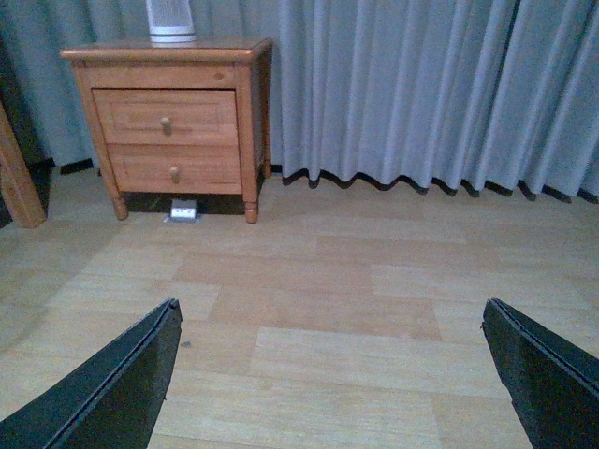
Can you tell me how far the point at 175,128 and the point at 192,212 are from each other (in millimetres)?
302

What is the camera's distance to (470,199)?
1340 millimetres

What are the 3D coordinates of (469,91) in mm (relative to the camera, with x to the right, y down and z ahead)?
(515, -419, 1124)

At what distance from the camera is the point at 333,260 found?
1.04 metres

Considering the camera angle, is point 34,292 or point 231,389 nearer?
point 231,389

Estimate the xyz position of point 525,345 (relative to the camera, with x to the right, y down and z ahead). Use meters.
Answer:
(0.051, 0.027, 0.084)

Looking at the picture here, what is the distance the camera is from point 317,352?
0.76 m

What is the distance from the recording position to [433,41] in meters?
1.07

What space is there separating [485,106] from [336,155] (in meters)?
0.49

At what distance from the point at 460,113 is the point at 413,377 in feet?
2.77

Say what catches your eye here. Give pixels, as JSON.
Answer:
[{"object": "orange-brown nightstand", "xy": [165, 52]}]

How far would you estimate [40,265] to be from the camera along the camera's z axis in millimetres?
988

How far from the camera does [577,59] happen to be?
3.396 feet

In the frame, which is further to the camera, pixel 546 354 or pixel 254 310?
pixel 254 310

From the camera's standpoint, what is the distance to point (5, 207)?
1.15m

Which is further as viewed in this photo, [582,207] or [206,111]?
[582,207]

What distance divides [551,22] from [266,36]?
0.79 meters

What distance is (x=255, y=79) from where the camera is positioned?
1.00 metres
